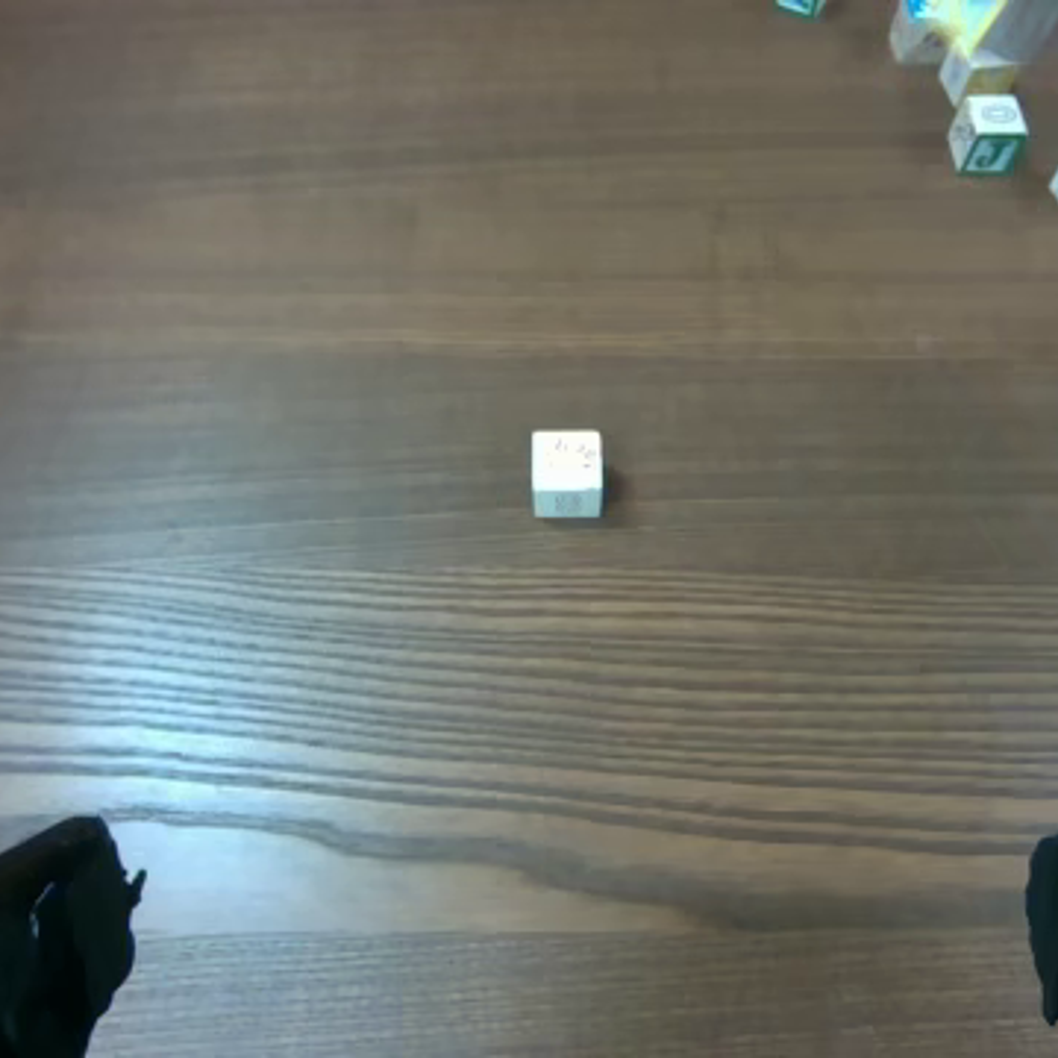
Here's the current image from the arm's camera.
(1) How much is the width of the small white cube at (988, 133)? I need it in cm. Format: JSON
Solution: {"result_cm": 4.0}
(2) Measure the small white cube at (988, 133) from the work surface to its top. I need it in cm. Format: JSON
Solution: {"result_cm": 3.0}
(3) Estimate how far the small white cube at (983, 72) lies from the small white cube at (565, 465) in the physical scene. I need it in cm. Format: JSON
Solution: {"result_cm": 35.7}
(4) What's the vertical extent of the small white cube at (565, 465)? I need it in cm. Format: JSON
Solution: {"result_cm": 3.2}
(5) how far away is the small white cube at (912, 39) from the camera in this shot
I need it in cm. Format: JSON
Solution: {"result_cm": 57.1}
